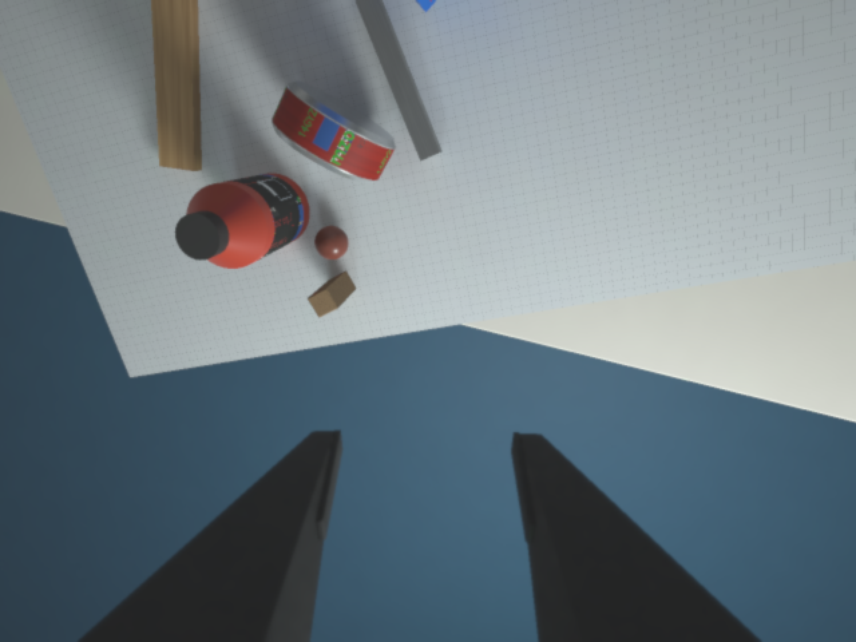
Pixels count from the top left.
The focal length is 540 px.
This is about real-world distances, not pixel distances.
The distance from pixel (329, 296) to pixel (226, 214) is 98 millimetres.
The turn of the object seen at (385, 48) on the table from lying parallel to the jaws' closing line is 66 degrees.
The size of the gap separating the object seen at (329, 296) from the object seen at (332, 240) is 14 millimetres.
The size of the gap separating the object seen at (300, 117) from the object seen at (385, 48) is 13 millimetres.
